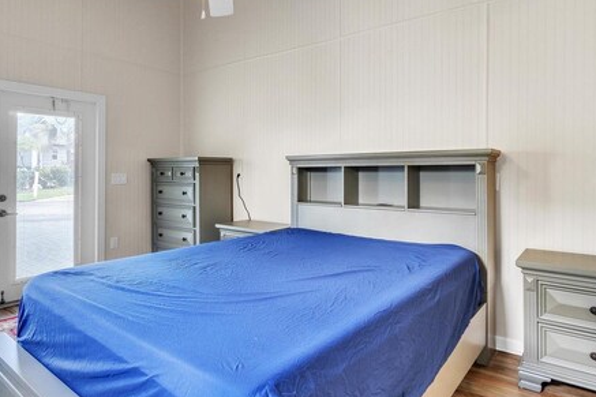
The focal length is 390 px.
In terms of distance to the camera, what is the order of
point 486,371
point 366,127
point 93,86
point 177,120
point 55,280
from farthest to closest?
1. point 177,120
2. point 93,86
3. point 366,127
4. point 486,371
5. point 55,280

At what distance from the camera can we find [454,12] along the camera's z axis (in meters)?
2.79

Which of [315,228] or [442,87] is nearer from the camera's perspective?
[442,87]

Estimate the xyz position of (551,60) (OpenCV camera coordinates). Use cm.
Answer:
(165, -90, 246)

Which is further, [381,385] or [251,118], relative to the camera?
[251,118]

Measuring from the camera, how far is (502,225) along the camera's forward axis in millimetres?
2721

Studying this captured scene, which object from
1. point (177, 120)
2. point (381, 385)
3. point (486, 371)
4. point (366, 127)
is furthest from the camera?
point (177, 120)

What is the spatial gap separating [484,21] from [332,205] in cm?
179

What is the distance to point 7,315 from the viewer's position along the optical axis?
3.44 meters

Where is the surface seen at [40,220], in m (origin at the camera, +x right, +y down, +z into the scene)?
(-2.49, 0.20, 3.81)

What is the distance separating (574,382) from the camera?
218cm

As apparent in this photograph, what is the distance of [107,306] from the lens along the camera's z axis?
1.52 meters

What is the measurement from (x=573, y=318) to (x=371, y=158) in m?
1.54

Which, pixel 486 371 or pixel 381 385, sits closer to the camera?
pixel 381 385

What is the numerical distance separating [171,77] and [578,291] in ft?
14.9

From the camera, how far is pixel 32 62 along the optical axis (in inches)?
142

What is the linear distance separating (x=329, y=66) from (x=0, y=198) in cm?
318

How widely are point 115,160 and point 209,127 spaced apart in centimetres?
109

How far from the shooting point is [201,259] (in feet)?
7.45

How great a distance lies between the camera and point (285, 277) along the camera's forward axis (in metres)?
1.93

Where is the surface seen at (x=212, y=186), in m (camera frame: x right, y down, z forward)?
(-0.90, -0.14, 4.11)

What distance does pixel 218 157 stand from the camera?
4.29 m

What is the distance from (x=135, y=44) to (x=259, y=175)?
214 cm
